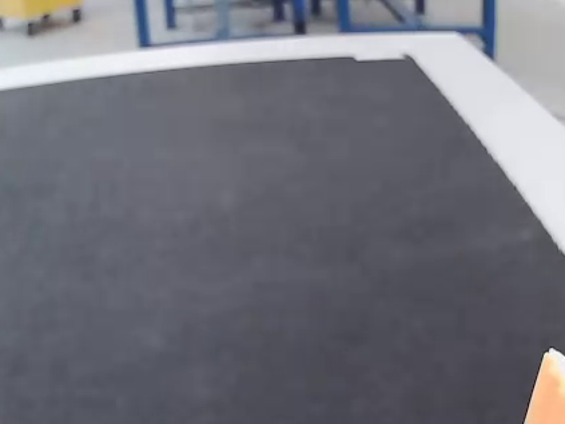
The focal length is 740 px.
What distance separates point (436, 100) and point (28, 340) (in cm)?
53.3

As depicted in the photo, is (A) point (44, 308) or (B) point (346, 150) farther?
(B) point (346, 150)

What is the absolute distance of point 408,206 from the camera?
1.889 ft

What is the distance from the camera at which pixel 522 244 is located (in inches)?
20.35

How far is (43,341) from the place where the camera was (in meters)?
0.44

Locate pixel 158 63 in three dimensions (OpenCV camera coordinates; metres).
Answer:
(-0.169, -0.206, 0.984)

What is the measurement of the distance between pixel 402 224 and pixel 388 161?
0.393ft

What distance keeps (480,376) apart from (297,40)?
2.473 ft

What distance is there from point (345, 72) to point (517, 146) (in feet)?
0.93

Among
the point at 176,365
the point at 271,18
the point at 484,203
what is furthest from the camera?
the point at 271,18

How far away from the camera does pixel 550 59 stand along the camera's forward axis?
12.480 ft

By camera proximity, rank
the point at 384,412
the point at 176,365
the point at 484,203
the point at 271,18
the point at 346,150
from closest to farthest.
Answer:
the point at 384,412, the point at 176,365, the point at 484,203, the point at 346,150, the point at 271,18

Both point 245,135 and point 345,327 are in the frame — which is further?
point 245,135

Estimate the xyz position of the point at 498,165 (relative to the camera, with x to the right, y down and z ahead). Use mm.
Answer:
(196, -44, 641)

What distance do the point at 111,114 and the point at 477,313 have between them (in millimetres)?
512

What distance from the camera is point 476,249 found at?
1.686ft

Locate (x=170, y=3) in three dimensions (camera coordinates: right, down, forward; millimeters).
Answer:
(-678, -1297, 4332)

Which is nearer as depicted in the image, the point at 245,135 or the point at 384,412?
the point at 384,412

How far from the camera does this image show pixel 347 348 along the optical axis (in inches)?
16.55

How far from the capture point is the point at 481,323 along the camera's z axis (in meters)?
0.44

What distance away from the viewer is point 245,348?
16.75 inches

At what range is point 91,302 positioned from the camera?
1.555 ft

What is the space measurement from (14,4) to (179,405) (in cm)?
480.2
